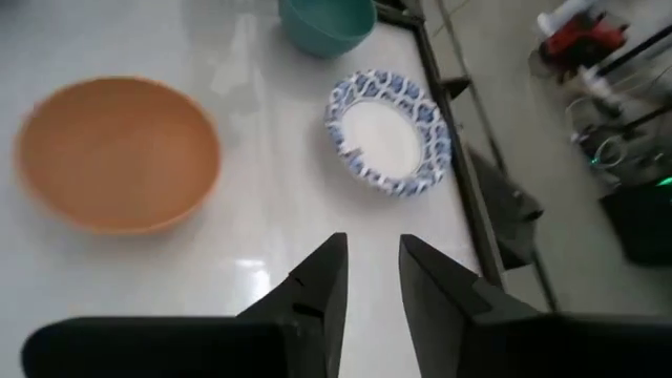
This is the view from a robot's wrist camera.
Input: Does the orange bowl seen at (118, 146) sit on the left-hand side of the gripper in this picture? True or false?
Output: true
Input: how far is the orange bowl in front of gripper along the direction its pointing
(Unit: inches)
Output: Along the tool axis, the orange bowl sits beyond the tool tip by 9.2 inches.
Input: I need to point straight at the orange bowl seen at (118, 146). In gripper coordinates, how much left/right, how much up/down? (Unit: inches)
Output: The alignment correction needed for the orange bowl seen at (118, 146) in the gripper's own frame is 9.2 inches to the left and 0.9 inches down.
